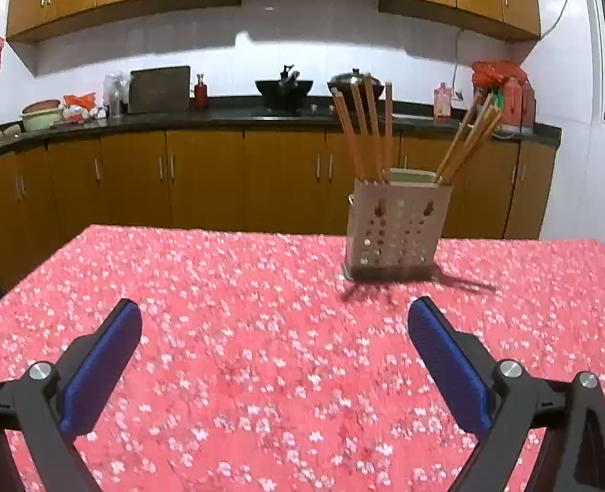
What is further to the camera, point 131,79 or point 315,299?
point 131,79

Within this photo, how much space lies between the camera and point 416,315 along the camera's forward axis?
115 millimetres

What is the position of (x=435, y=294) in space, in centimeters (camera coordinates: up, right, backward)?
(-7.0, 18.4, -41.9)

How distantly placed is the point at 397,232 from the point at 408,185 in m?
0.067

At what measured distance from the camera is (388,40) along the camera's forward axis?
1735mm

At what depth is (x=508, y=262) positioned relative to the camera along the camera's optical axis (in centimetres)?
50.1

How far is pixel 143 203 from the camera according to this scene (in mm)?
1505

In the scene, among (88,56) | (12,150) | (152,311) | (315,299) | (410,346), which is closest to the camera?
(410,346)

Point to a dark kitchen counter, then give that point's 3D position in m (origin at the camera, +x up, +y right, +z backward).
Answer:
(224, 115), at (0.643, -0.382, -1.482)

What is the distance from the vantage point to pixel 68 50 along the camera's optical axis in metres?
1.536

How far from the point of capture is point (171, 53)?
1.663 meters

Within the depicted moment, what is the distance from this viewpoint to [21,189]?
1143 mm

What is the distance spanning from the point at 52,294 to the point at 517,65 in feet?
8.799

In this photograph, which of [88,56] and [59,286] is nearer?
[59,286]

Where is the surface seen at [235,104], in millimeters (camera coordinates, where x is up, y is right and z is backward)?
(870, -411, -1845)

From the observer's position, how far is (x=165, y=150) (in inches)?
55.13

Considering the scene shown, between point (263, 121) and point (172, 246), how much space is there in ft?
3.434

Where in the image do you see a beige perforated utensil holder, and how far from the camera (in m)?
(394, 232), 0.420 m

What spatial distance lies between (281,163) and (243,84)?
730 millimetres
